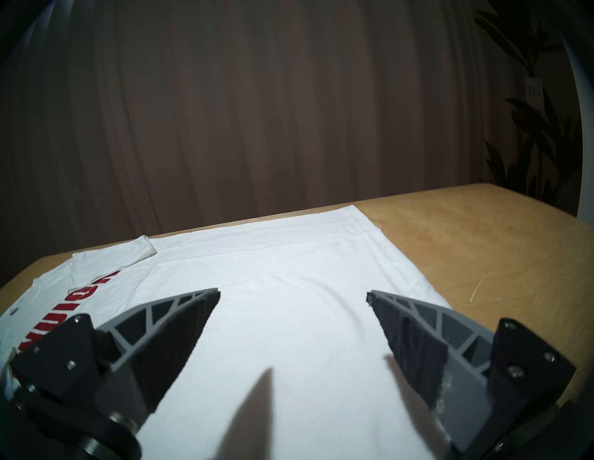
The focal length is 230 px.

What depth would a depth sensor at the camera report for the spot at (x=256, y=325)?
approximately 7.5 inches
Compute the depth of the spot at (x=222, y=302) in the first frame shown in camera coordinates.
approximately 8.9 inches
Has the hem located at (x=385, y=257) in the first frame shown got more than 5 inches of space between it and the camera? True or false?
true
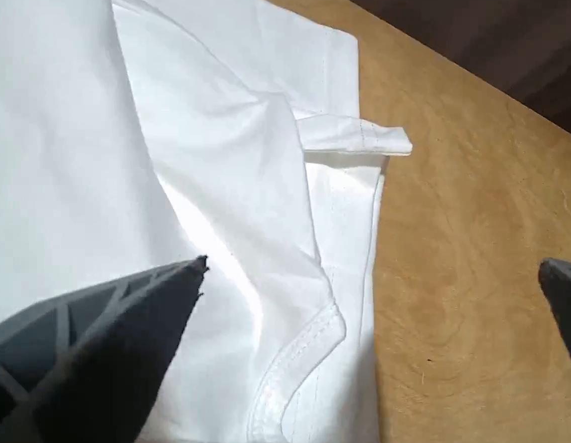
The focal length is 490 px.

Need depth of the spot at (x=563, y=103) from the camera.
approximately 40.9 inches
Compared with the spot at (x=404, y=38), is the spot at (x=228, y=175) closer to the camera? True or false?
true
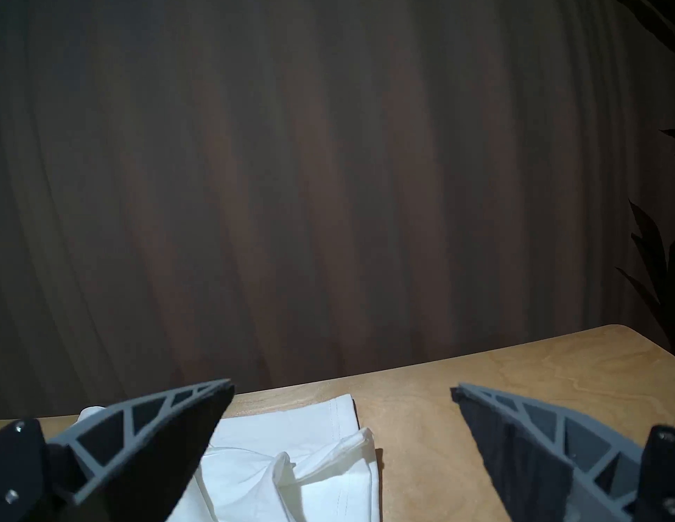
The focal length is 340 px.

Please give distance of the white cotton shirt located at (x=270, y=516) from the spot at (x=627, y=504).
approximately 7.9 inches
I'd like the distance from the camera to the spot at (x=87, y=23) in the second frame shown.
approximately 6.3 inches
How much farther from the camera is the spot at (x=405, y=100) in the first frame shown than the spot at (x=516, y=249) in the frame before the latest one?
20.9 inches
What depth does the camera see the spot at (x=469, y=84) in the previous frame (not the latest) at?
approximately 13.9 inches
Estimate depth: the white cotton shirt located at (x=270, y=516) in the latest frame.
approximately 7.2 inches
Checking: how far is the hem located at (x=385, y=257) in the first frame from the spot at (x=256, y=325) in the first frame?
approximately 6.3 inches
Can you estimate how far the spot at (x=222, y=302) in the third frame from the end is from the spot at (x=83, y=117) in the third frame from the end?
approximately 48.7 inches
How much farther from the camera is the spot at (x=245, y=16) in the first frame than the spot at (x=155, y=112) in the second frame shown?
20.7 inches
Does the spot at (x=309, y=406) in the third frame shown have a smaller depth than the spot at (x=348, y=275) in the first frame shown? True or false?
false
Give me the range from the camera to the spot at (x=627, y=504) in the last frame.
approximately 1.8 inches
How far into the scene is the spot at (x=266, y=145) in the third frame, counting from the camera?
approximately 31.3 inches
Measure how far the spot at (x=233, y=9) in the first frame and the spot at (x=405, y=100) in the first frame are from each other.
approximately 29.8 inches
